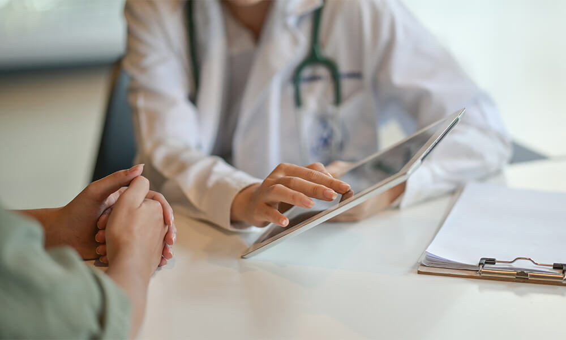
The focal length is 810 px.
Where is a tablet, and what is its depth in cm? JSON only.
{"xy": [362, 182], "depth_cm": 80.5}
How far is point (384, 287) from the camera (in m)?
0.706
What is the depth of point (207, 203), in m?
0.876
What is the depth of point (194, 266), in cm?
75.9
